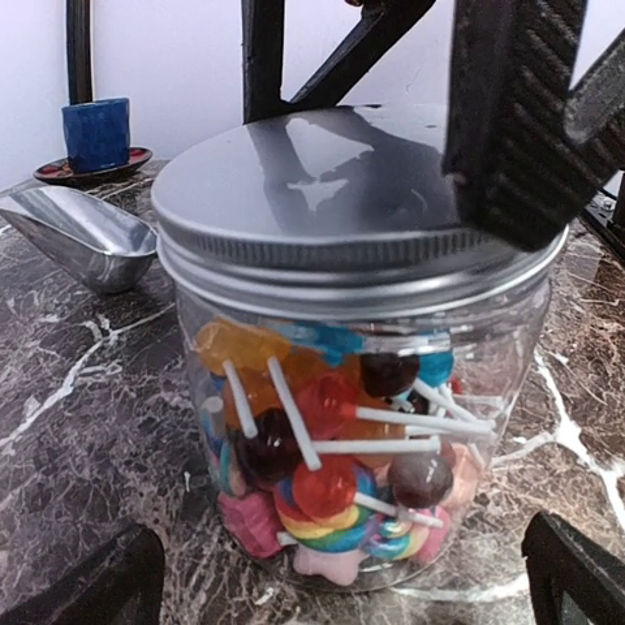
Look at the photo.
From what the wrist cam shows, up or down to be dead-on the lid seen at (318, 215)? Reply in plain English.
The gripper should go up.
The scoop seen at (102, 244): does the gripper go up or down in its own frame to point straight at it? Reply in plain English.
Go up.
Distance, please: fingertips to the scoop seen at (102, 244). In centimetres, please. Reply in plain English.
About 21 centimetres.
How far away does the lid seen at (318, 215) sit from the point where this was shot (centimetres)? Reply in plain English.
Depth: 6 centimetres.
